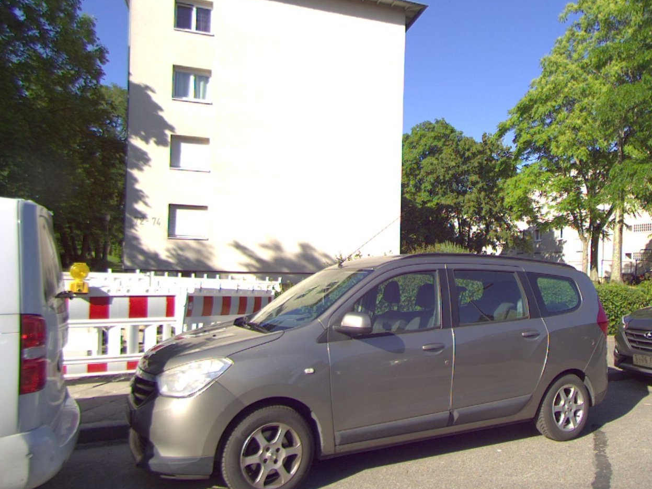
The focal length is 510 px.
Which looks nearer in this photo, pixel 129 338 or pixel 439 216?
pixel 129 338

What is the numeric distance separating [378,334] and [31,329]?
7.10 ft

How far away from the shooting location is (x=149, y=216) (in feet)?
71.6

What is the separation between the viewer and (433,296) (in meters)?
4.16

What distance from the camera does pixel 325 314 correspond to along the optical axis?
3.73 m

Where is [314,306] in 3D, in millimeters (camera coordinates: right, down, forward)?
(-73, 428, 3713)

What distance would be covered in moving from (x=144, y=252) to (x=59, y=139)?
1109cm

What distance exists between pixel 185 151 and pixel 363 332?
2015cm

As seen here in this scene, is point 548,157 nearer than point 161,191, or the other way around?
point 161,191

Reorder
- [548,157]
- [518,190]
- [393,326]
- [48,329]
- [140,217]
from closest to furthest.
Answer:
[48,329] → [393,326] → [140,217] → [518,190] → [548,157]

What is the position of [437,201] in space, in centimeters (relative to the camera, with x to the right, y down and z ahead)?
(1002, -373, 4536)

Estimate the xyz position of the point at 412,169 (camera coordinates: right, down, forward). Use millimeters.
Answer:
(8335, -6903, 48905)

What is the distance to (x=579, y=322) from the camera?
15.2 feet

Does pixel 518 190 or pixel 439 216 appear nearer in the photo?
pixel 518 190

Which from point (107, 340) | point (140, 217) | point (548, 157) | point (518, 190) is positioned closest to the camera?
point (107, 340)

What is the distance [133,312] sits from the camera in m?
6.40

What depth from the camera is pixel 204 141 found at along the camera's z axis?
74.3 ft

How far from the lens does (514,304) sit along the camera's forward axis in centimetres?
456

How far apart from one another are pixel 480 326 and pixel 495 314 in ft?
0.86

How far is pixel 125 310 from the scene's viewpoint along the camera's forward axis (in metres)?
6.34

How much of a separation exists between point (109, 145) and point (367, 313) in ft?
82.2

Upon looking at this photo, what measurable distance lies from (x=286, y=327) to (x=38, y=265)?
1512 millimetres

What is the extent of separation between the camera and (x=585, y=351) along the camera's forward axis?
186 inches
